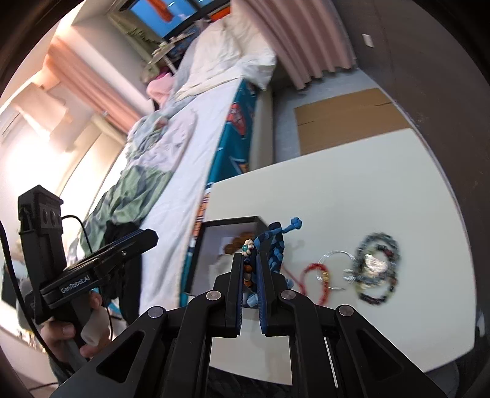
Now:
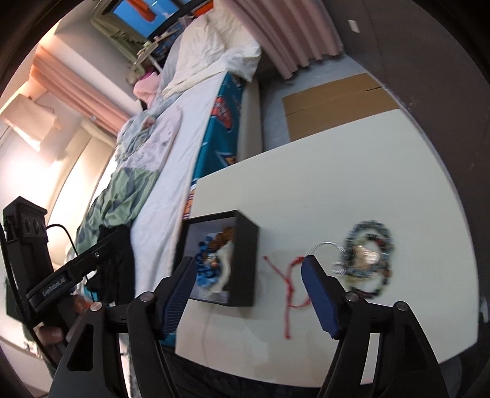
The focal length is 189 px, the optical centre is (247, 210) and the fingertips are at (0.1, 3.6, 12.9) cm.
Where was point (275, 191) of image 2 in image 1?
[292, 200]
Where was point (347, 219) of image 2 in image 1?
[358, 230]
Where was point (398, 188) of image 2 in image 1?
[406, 204]
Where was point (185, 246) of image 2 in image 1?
[200, 248]
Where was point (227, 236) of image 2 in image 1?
[244, 240]
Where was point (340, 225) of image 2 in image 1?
[352, 236]
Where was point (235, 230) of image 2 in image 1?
[255, 234]
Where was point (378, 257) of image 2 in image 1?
[385, 266]
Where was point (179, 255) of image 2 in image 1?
[194, 256]
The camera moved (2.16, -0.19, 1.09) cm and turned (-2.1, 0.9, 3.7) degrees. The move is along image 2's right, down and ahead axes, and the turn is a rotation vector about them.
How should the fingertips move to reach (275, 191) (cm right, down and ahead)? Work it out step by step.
In image 1: (292, 200)
Lens distortion: small
Corrected for the turn = (292, 200) rotated by (2.1, -0.9, -3.7) degrees = (288, 190)
Disparity in x = 288 - 275 = 13 px
Pixels from centre = 288 - 247 = 41 px
Depth = (focal length * move right - pixels from centre * move ahead) / disparity = (189 * 2.16 - 41 * 1.09) / 13 = (408.24 - 44.69) / 13 = 363.55 / 13 = 28.0 cm
Right of the camera = (x - centre x) * depth / focal length = (275 - 247) * 28.0 / 189 = 4.1 cm
Down from the camera = (y - centre y) * depth / focal length = (191 - 210) * 28.0 / 189 = -2.8 cm
Offset = (right, down, depth) - fingertips = (4.1, -2.8, 28.0) - (0.1, 3.6, 12.9) = (4.0, -6.4, 15.1) cm
Between the fingers? no
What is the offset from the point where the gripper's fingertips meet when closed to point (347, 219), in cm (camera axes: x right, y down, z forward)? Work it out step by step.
In image 1: (358, 230)
Lens distortion: too large to triangulate
Estimated depth ~ 20.5 cm
Right of the camera ~ 12.0 cm
Down from the camera ~ 1.0 cm
Offset = (right, down, depth) - fingertips = (12.0, 1.0, 20.5) - (0.1, 3.6, 12.9) = (11.9, -2.6, 7.6) cm
Between the fingers? no
